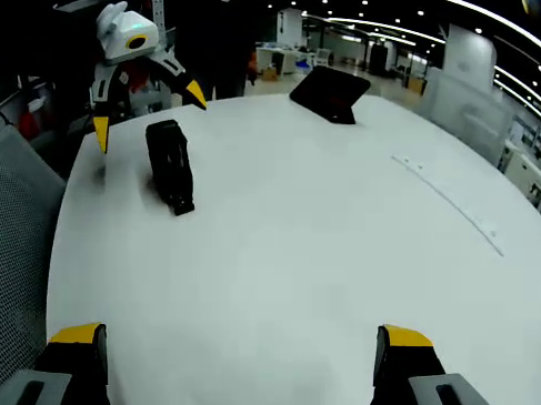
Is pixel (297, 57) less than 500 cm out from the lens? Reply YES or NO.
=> YES
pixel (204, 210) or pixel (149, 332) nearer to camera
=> pixel (149, 332)
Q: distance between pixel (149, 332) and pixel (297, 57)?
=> 463.2 cm
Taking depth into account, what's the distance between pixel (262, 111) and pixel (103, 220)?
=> 39.9 cm
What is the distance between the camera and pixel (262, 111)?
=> 50.0 cm
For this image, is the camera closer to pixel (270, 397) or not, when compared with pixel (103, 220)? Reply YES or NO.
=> YES
